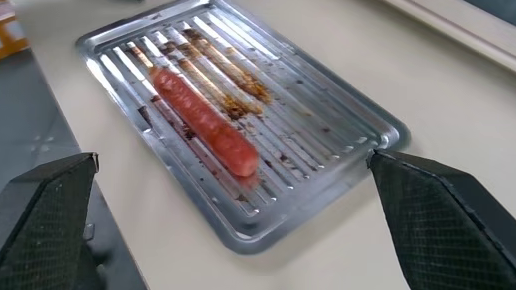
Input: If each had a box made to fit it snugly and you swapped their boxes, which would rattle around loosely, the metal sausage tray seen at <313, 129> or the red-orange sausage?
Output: the red-orange sausage
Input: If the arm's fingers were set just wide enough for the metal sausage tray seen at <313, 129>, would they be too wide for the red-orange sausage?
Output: yes
